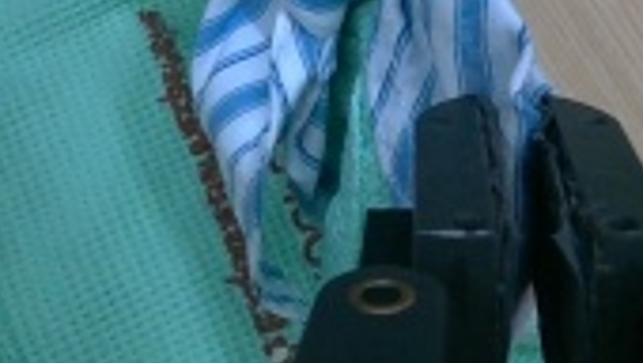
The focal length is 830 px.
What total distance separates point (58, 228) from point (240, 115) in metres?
0.105

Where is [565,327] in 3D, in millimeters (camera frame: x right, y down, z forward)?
(24, 14, 79)

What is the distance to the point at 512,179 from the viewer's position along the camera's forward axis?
0.090 m

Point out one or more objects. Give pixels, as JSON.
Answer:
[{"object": "green mesh cloth", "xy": [47, 209]}]

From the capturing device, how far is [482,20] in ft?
0.294

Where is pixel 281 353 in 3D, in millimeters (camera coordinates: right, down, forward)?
(-8, 38, 190)

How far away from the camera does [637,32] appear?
0.220 m

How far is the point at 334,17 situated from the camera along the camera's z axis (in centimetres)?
10.4

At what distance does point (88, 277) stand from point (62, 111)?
0.133ft

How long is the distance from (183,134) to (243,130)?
0.337 feet

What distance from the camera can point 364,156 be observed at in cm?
11.3

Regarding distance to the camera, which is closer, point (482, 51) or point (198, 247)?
point (482, 51)

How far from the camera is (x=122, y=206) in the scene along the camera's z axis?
0.198 m

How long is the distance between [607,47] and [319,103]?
0.439 ft

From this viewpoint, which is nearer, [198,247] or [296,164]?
[296,164]

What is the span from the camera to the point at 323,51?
0.108 metres

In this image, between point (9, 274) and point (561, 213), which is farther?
point (9, 274)

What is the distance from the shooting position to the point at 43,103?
205 mm
